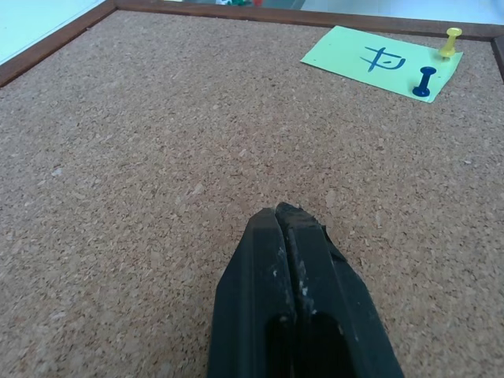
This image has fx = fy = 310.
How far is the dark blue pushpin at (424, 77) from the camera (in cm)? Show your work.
Actual size ~ 1.4 cm
Endpoints: (419, 96), (428, 66)
Size in the image = sqrt((428 - 419)**2 + (96 - 66)**2) = 31 px
Distance = focal length * actual size / size in the image = 310 * 1.4 / 31 = 14.0 cm
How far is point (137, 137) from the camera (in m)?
0.139
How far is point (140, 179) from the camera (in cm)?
12.3
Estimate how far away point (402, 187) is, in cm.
11.4
